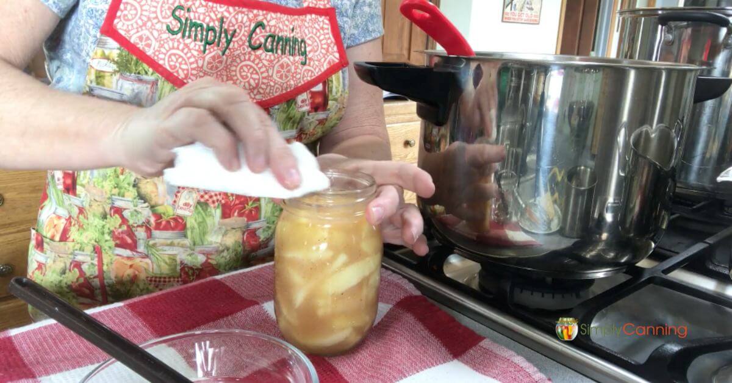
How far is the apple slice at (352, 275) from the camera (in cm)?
41.6
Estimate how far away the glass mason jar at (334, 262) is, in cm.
41.7
